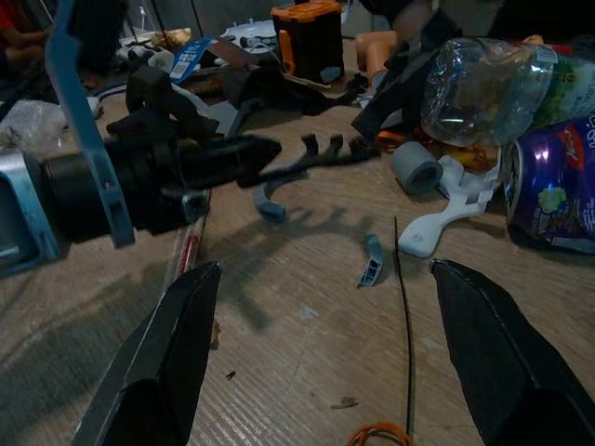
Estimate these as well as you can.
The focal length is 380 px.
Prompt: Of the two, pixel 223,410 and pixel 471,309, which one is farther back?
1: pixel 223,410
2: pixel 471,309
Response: 1: pixel 223,410

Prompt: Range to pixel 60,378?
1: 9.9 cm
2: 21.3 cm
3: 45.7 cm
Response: 2: 21.3 cm

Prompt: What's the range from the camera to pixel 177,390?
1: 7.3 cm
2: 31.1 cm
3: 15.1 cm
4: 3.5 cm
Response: 1: 7.3 cm

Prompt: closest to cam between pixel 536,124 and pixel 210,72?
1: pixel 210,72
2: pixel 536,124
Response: 2: pixel 536,124

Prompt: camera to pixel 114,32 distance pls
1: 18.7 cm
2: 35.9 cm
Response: 1: 18.7 cm

